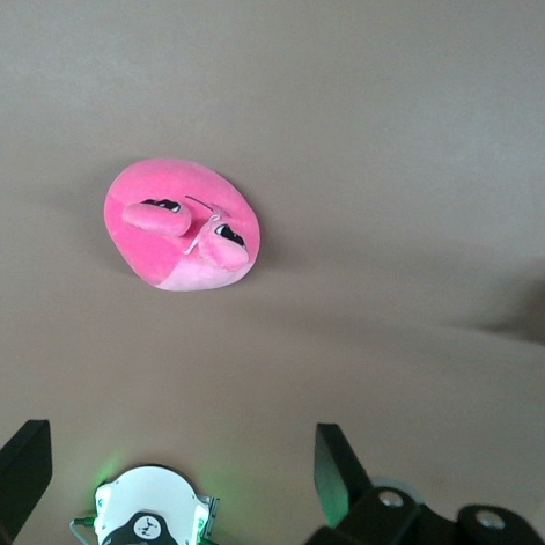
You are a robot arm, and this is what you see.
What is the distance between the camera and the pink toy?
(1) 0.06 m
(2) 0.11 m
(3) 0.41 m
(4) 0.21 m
3
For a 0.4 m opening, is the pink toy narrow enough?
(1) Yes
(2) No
1
